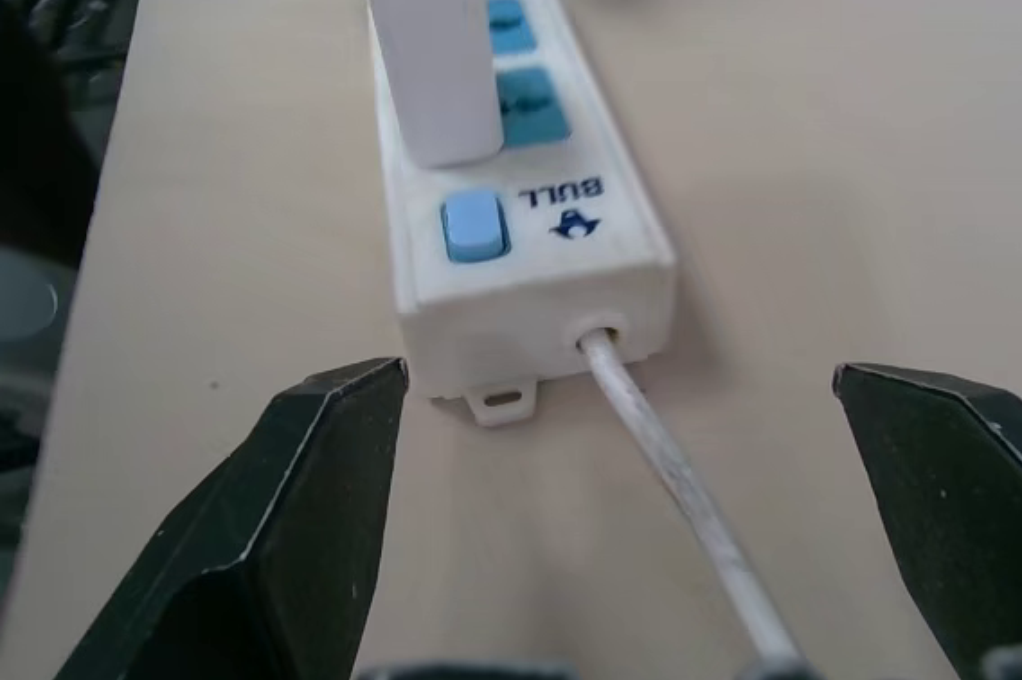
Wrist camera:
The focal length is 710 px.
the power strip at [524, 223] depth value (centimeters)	14
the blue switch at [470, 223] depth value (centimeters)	14
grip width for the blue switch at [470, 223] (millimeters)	12
